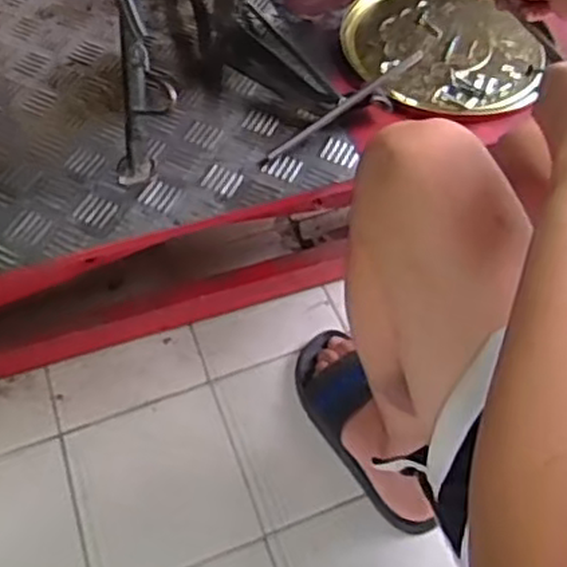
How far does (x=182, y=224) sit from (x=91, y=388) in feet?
1.175

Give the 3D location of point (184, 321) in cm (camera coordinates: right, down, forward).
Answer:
(-13.7, 4.7, 105.1)

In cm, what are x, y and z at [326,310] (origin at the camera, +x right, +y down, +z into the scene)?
(5.8, 3.2, 107.8)

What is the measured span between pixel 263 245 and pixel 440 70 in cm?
39.6

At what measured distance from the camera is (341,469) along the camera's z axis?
3.183 ft

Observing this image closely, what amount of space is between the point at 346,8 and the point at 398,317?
544 millimetres

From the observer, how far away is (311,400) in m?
1.000

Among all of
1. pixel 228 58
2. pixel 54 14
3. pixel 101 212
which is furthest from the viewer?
pixel 54 14

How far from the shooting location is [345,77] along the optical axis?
0.858 metres

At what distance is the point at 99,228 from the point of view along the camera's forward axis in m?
0.755

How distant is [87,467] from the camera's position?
3.176 ft

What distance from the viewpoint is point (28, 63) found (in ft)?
2.896

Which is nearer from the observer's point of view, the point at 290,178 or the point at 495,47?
the point at 290,178

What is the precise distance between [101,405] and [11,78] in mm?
434

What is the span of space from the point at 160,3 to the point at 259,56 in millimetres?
223

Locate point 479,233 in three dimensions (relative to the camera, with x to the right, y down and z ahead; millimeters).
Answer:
(137, -37, 540)

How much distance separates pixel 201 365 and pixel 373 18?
1.684 feet

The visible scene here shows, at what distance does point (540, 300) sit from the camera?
1.403 feet

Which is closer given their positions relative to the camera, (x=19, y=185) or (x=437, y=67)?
(x=19, y=185)

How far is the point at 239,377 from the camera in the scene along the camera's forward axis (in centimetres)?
103.8

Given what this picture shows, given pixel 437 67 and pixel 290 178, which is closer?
pixel 290 178

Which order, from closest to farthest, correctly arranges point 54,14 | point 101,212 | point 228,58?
point 101,212, point 228,58, point 54,14

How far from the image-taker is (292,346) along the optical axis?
105.5 centimetres
